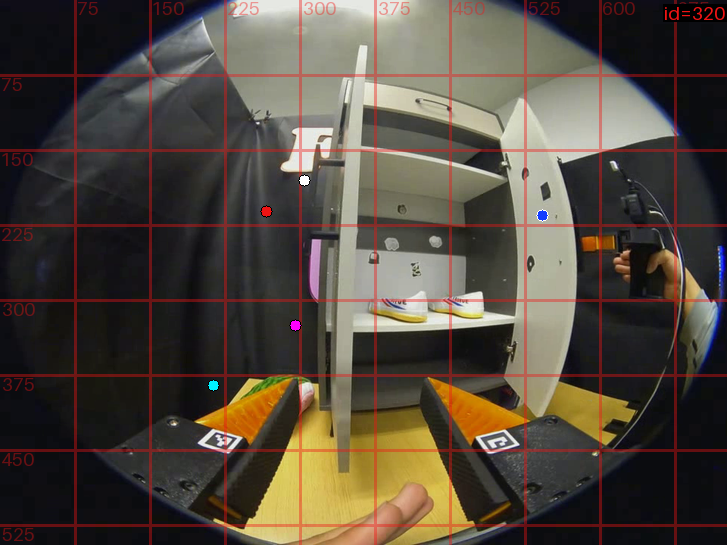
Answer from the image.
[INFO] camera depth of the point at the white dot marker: 91.9 centimeters
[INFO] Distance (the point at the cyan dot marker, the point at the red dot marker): 78.8 centimeters
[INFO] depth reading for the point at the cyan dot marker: 64.9 centimeters
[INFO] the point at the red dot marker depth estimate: 89.1 centimeters
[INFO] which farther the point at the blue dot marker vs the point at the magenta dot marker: the point at the magenta dot marker
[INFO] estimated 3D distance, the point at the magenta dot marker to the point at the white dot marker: 67.5 centimeters
